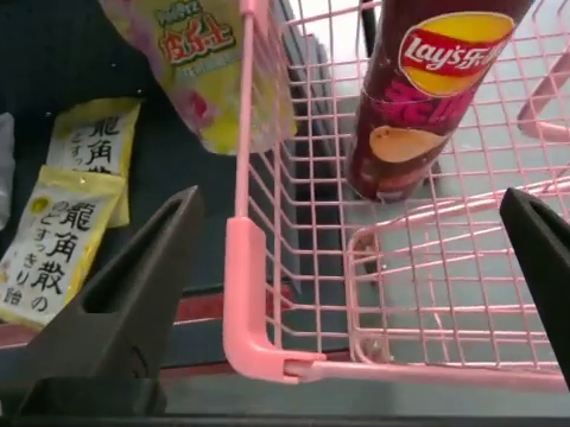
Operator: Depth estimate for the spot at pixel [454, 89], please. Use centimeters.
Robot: 18.1 cm.
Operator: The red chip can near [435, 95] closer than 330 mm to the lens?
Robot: yep
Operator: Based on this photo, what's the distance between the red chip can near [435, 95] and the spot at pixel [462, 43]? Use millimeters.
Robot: About 33 mm apart.
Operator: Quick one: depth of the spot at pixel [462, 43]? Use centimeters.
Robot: I'd estimate 15.5 cm.
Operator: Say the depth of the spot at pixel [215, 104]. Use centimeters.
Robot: 42.5 cm, roughly.
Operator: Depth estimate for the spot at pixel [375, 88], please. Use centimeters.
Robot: About 20.6 cm from the camera.
